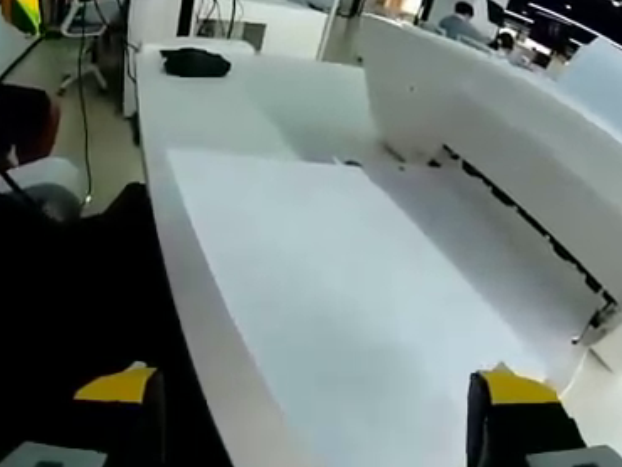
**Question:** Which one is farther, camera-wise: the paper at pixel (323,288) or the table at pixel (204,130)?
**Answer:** the table

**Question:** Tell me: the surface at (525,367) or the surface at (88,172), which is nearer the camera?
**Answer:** the surface at (525,367)

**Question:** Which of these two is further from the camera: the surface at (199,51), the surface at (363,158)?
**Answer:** the surface at (199,51)

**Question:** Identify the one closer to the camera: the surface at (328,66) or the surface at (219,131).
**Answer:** the surface at (219,131)

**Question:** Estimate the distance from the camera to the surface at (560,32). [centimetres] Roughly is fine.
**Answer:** 249 cm

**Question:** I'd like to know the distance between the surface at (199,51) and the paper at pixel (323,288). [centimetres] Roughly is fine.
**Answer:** 46 cm

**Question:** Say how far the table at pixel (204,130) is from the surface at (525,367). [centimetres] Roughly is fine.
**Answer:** 33 cm

